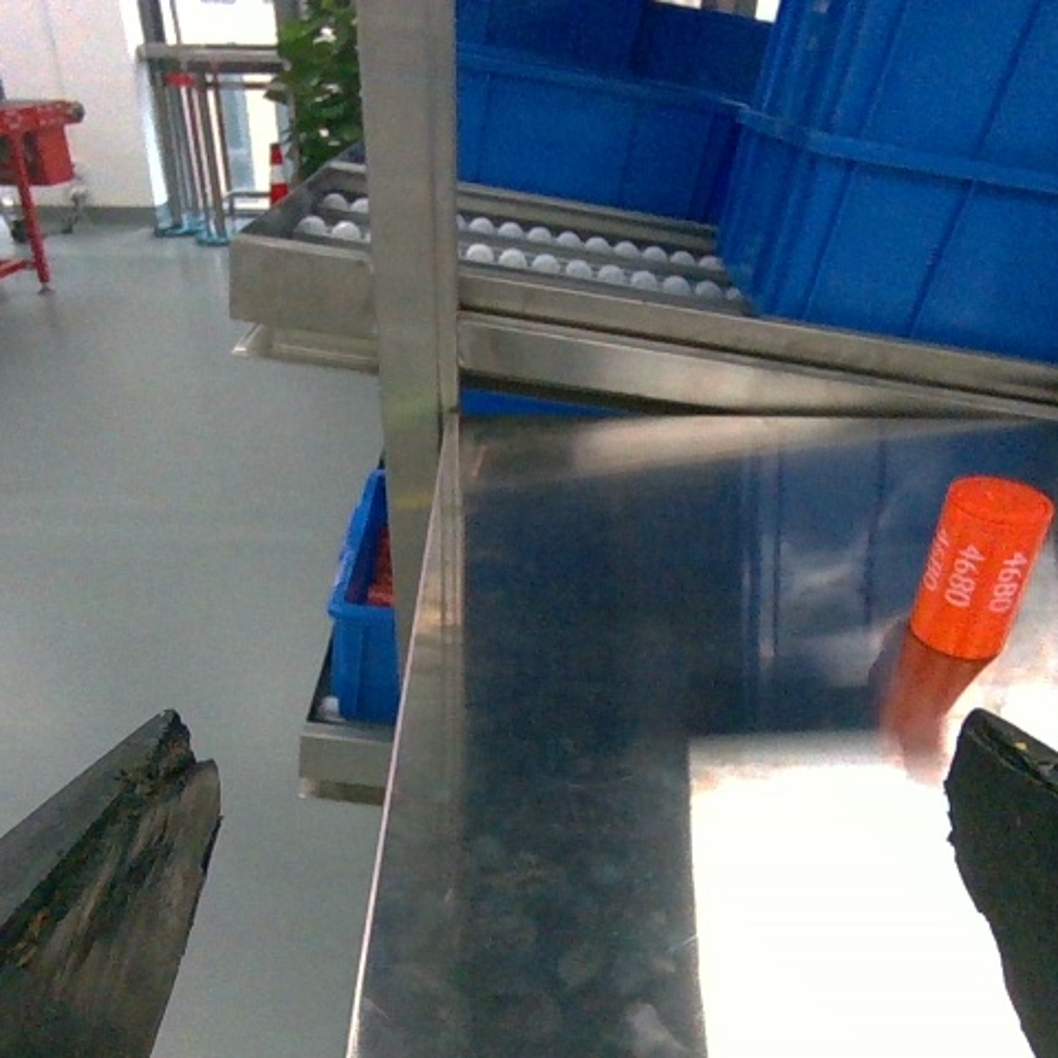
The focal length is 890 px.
The longest side of the capacitor is approximately 3.7 inches.
